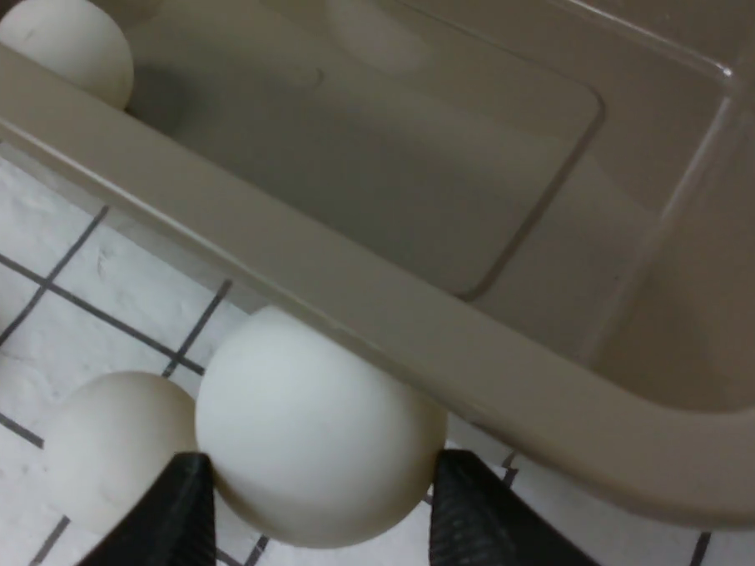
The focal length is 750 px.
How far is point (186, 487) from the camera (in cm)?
10.2
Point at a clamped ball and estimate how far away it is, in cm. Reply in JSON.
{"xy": [323, 424], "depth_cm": 10.7}
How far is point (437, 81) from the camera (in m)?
0.257
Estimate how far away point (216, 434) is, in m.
0.113
